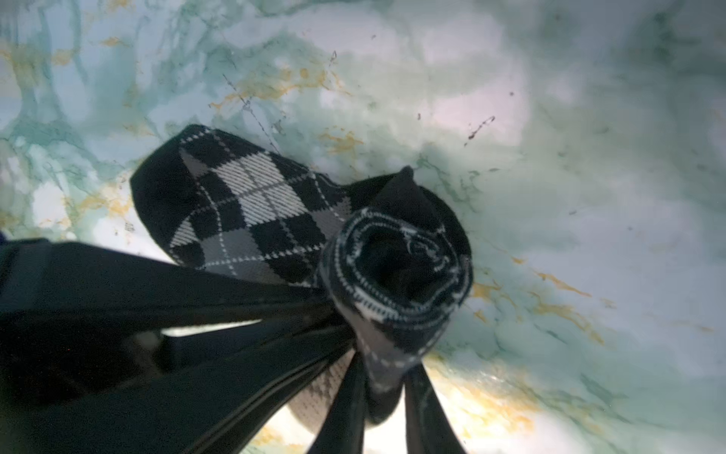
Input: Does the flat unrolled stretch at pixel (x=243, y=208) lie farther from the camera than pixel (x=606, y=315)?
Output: yes
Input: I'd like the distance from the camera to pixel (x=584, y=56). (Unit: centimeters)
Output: approximately 9.0 centimeters
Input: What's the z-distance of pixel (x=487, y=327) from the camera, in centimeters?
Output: approximately 10.8 centimeters
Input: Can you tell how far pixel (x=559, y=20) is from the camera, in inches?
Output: approximately 3.6 inches
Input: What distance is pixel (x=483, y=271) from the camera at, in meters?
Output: approximately 0.107 meters
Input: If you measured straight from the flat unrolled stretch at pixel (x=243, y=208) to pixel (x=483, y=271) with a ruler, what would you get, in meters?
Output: approximately 0.116 meters
